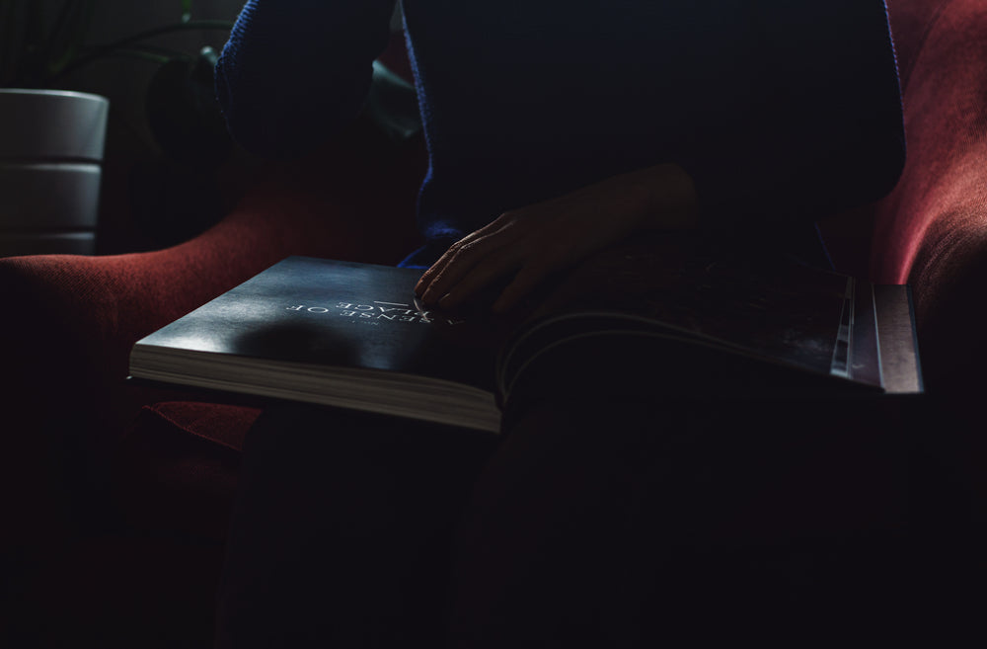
> Estimate the actual length of the large book seen at (544, 337). Report lengths in cm.
About 47.0 centimeters.
